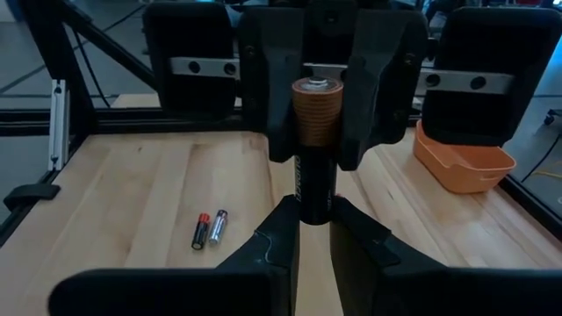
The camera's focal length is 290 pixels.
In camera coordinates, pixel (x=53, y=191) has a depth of 16 in.
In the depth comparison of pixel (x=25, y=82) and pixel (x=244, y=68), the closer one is pixel (x=244, y=68).
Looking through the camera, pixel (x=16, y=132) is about 20 in away.
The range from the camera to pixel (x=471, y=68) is 5 in.
